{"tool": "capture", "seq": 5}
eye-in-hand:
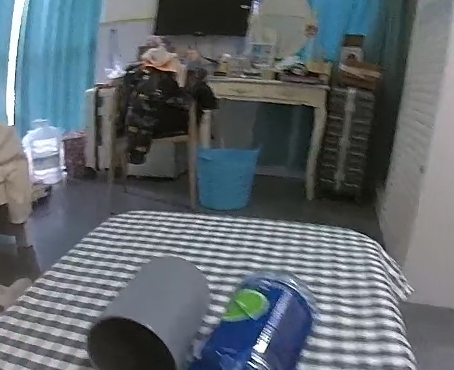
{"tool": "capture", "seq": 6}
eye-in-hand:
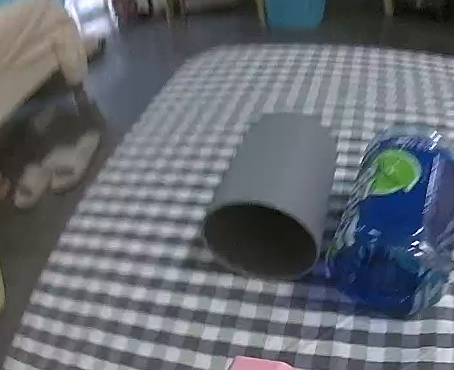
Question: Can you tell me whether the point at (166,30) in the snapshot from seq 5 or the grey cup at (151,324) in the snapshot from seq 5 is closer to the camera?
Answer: the grey cup at (151,324) in the snapshot from seq 5

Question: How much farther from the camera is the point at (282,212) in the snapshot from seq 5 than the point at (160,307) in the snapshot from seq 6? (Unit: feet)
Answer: 6.4 ft

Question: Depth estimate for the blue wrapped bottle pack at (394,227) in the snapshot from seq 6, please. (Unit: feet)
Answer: 0.6 ft

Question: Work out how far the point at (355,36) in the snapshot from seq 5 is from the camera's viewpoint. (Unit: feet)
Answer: 8.3 ft

